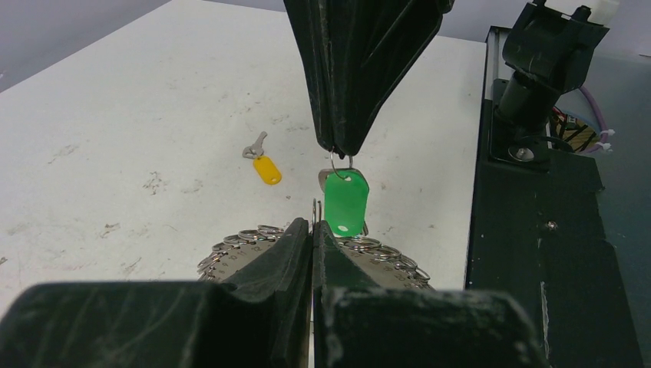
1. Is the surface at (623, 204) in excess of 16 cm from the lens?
Yes
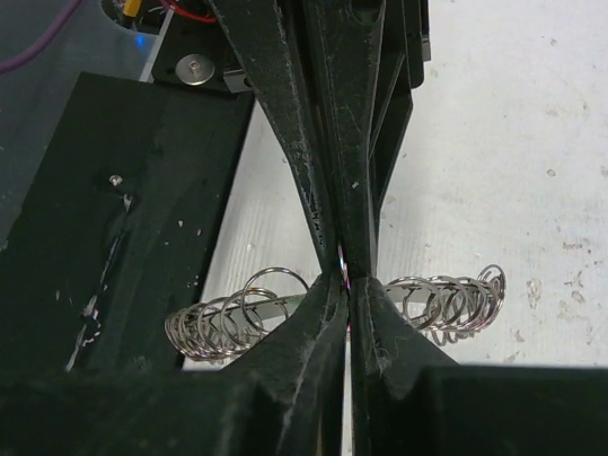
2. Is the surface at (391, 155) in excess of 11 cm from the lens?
Yes
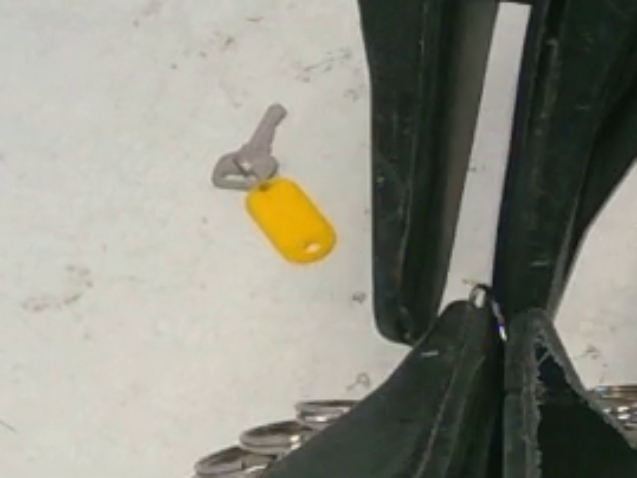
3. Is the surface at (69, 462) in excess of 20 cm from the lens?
Yes
